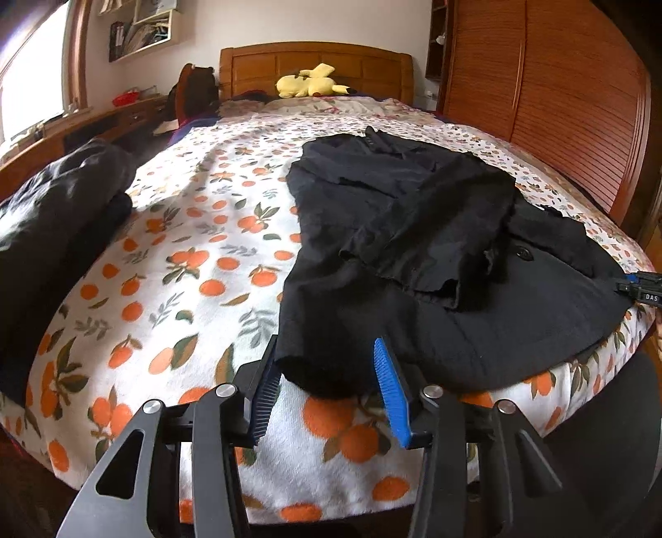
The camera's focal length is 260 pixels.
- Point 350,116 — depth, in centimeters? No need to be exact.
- 106 centimeters, roughly.
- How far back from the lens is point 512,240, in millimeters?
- That's 244 millimeters.
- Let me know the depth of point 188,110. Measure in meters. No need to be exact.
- It's roughly 0.92 meters from the lens.
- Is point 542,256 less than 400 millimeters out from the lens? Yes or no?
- yes
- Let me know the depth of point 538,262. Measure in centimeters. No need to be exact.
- 22 centimeters, roughly.
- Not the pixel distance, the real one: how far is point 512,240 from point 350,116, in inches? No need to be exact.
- Just about 44 inches.
